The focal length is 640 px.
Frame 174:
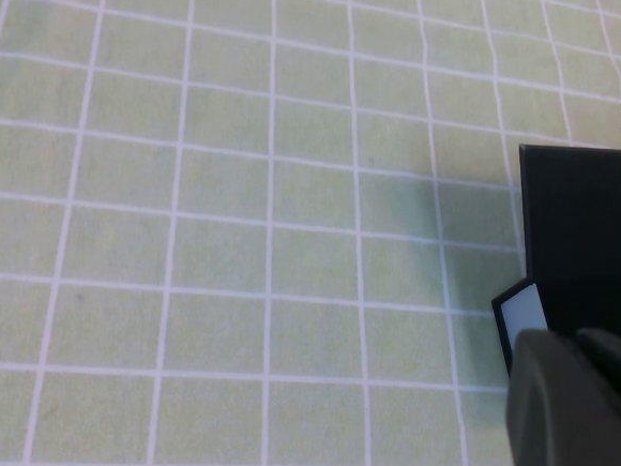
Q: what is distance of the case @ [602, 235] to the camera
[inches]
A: 12.4 in.
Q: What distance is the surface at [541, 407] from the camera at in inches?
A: 3.5 in.
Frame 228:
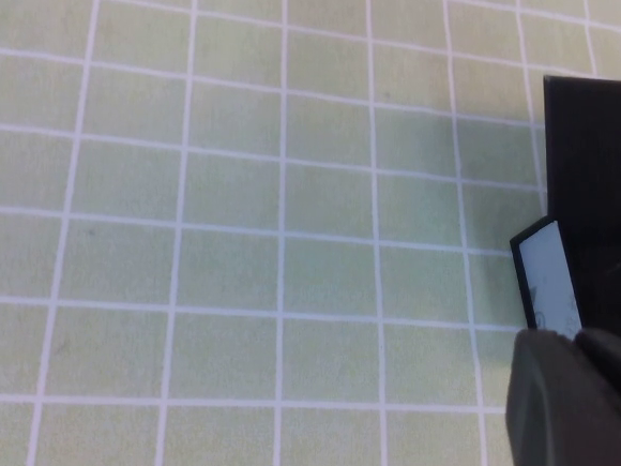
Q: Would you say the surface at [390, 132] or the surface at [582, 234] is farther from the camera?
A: The surface at [390, 132].
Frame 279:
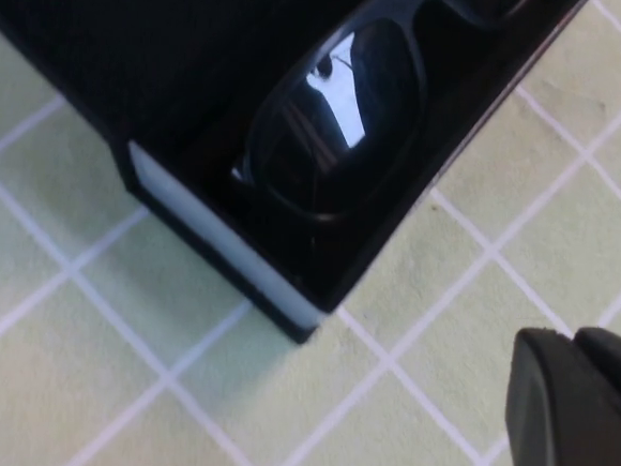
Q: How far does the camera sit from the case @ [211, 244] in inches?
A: 7.0 in.
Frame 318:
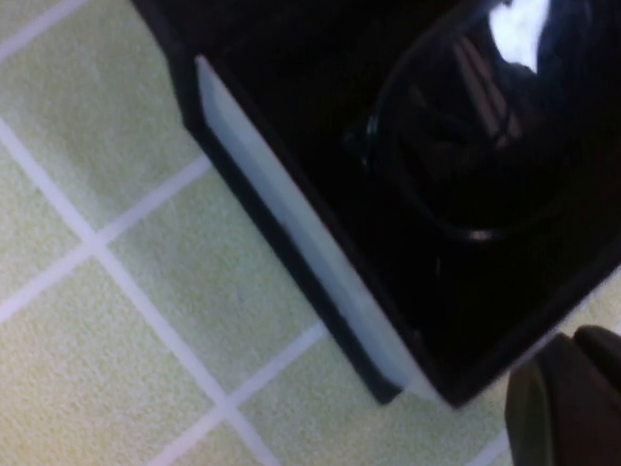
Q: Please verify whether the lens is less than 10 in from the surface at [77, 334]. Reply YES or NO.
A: YES.
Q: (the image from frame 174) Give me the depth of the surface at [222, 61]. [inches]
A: 14.6 in.
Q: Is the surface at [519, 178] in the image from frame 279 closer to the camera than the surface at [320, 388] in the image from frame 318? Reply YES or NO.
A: NO.
